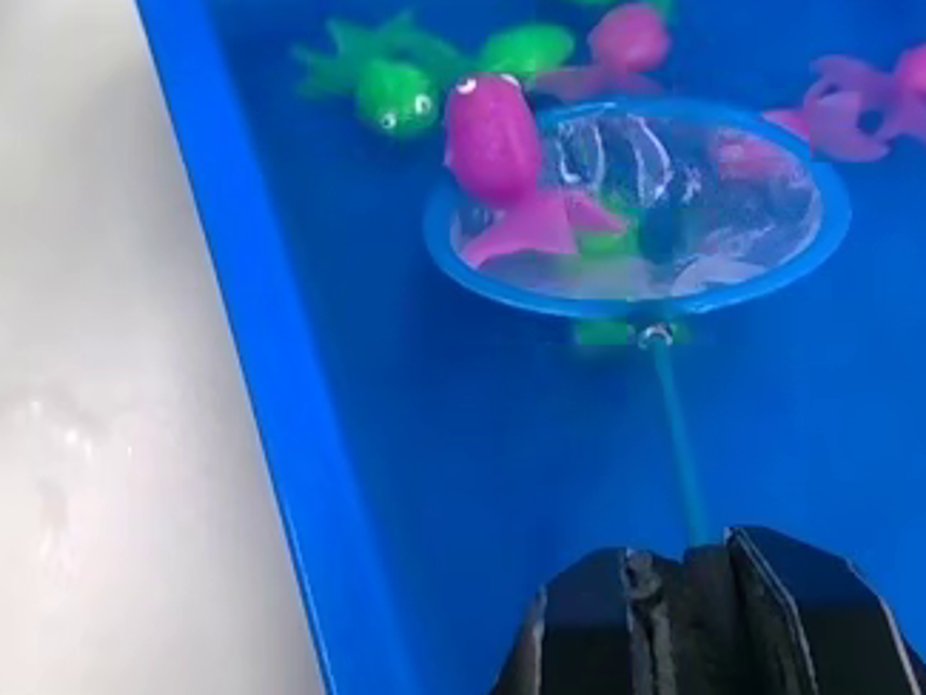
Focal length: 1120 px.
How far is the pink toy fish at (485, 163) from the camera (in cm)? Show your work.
True span ≈ 3.4 cm
Edges: (446, 109), (550, 252)
Span in the image = √((550 - 446)² + (252 - 109)²) = 177 px
Distance from the camera = focal length × true span / span in the image = 1120 × 3.4 / 177 = 21.5 cm
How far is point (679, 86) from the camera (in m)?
0.249
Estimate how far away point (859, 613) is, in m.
0.073
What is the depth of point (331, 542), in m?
0.129
